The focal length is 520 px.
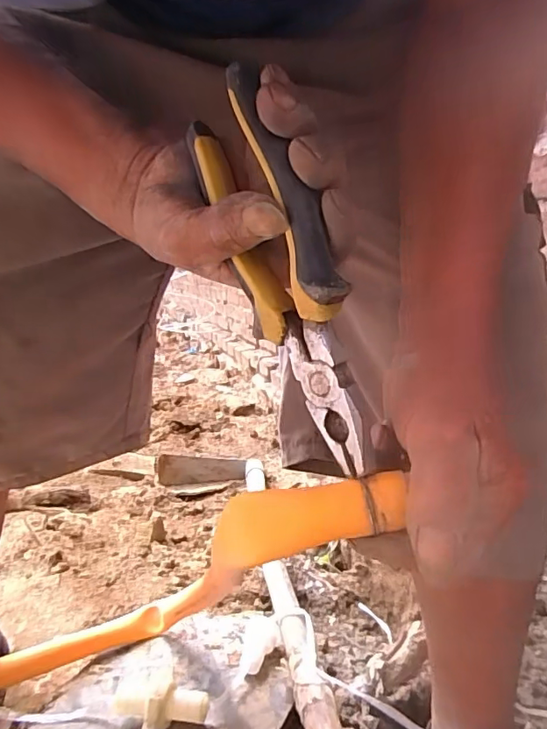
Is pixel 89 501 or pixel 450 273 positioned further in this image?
pixel 89 501

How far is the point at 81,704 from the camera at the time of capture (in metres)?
0.531

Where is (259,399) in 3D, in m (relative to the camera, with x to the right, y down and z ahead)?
(-0.049, 0.125, 1.882)

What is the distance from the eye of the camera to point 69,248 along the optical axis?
1.343 feet

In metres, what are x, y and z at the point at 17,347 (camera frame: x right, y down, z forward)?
(-0.200, -0.013, 0.407)

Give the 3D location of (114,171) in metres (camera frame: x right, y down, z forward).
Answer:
(-0.094, -0.114, 0.308)

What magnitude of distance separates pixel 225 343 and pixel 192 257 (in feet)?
7.084

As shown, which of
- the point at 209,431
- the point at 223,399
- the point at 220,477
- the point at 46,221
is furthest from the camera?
the point at 223,399

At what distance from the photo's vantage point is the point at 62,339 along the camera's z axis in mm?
418

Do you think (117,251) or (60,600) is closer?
(117,251)

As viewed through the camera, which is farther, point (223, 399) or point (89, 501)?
point (223, 399)

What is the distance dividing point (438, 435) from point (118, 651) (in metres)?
0.540

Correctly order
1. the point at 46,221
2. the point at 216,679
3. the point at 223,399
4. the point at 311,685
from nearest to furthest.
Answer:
the point at 46,221, the point at 311,685, the point at 216,679, the point at 223,399

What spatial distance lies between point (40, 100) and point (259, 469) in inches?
40.39

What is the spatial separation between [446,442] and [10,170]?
1.181 feet

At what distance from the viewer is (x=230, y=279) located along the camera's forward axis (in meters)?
0.283

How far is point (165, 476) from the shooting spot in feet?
3.947

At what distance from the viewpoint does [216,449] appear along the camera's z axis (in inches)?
61.67

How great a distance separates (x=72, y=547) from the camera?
2.939 ft

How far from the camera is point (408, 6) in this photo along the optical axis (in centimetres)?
38.4

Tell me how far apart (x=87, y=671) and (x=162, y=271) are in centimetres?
45.2

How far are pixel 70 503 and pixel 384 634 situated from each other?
70.5 cm

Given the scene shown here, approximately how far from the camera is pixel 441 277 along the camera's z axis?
0.945 feet
